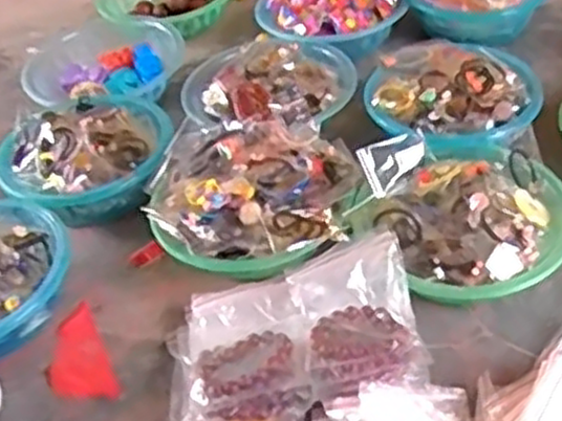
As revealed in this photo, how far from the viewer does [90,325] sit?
0.932 meters

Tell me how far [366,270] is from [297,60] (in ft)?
1.382

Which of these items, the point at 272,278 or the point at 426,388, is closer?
the point at 426,388

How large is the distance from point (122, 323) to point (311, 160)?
0.947 feet

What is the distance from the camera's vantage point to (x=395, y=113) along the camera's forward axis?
1.012 meters

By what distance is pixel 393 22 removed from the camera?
3.975 ft

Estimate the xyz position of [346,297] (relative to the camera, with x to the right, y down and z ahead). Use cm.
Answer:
(6.7, 8.9, 81.2)

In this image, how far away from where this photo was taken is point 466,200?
0.880 m

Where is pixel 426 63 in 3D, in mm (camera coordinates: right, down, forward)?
(194, -197, 1055)

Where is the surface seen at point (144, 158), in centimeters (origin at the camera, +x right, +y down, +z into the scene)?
(-17.7, -6.7, 104.8)

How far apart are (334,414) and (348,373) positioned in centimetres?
4.2

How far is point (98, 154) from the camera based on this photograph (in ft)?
3.442

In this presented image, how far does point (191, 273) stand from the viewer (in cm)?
95.0

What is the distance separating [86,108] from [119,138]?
9.0 centimetres

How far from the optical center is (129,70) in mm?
1265

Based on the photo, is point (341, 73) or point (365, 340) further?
point (341, 73)

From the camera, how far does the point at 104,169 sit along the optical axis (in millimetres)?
1046

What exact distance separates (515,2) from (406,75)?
0.912ft

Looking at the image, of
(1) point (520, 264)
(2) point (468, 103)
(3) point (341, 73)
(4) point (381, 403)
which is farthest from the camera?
(3) point (341, 73)

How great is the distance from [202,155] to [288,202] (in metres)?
0.135

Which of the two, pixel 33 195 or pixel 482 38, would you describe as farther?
pixel 482 38

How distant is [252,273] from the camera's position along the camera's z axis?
0.872 meters

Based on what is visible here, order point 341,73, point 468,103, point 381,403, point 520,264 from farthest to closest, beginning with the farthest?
1. point 341,73
2. point 468,103
3. point 520,264
4. point 381,403
